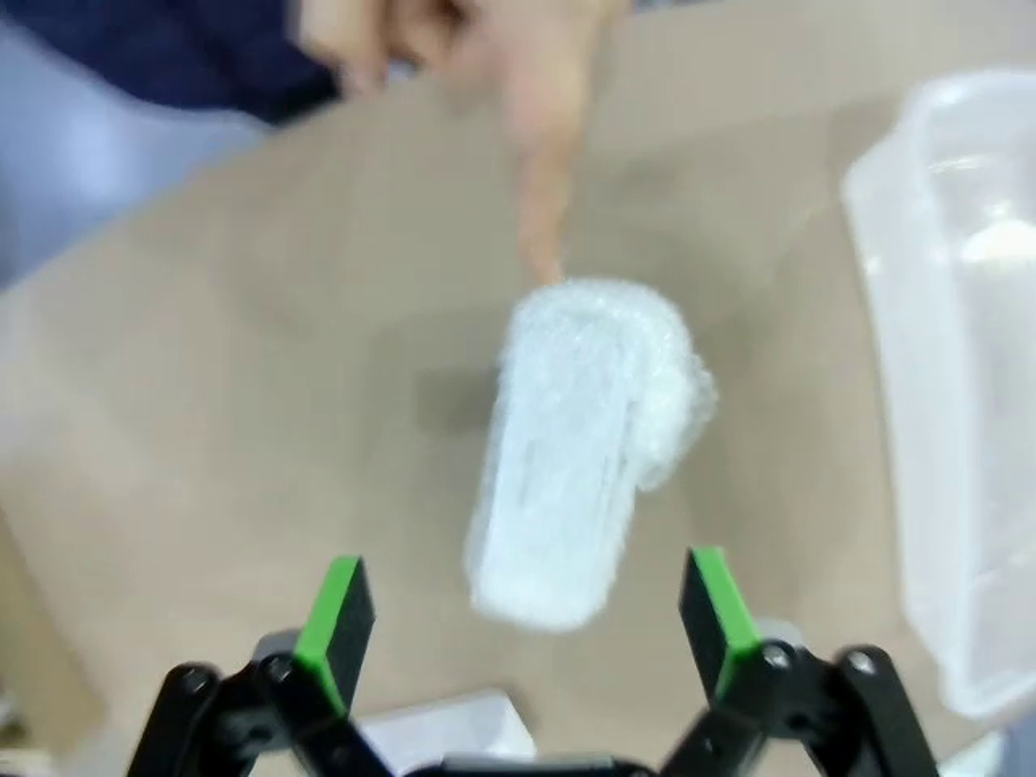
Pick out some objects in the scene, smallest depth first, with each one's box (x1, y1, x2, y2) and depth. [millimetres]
bubble wrapped package: [465, 280, 715, 631]; 222 mm
clear plastic bin: [843, 71, 1036, 717]; 276 mm
brown cardboard box: [0, 0, 1036, 761]; 309 mm

